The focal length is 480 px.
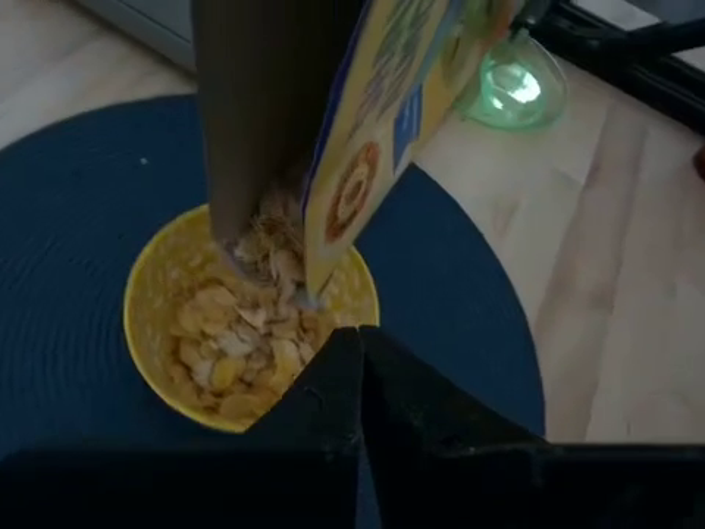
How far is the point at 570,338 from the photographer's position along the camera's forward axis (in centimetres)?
34.0

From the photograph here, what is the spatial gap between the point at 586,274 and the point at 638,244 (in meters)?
0.069

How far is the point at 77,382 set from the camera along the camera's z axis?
0.776ft

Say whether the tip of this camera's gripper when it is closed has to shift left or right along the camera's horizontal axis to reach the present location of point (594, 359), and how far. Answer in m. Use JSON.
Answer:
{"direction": "right", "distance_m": 0.163}

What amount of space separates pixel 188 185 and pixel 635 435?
13.21 inches

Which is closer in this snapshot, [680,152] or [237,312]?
[237,312]

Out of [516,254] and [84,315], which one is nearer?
[84,315]

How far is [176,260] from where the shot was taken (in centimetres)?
24.4

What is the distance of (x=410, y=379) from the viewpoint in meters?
0.078

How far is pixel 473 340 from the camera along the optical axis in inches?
12.38

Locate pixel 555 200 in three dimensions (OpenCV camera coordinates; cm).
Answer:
(16.8, -5.3, 40.7)

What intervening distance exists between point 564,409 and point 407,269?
0.134 meters

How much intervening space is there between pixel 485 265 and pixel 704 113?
34.3cm

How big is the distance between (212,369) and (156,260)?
6.1 centimetres

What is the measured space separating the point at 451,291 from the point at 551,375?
0.278 feet

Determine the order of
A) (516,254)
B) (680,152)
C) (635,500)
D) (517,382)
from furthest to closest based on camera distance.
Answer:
(680,152) → (516,254) → (517,382) → (635,500)

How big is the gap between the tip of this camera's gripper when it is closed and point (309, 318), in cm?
13.5

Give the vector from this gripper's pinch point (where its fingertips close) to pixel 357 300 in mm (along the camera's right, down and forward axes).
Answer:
(0, -1, 139)

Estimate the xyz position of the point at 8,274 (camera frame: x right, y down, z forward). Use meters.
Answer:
(-0.194, 0.005, 0.253)

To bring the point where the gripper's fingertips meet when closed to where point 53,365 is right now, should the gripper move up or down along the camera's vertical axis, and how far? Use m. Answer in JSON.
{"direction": "down", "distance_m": 0.033}

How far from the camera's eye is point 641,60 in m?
0.506

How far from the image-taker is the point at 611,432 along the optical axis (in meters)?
0.313

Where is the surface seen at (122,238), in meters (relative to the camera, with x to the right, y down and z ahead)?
(-0.141, -0.016, 0.282)

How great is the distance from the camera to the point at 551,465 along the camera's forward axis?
3.6 centimetres

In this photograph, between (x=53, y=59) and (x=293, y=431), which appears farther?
(x=53, y=59)

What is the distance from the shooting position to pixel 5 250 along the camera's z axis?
25.9cm

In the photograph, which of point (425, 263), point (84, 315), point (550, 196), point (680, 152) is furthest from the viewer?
point (680, 152)
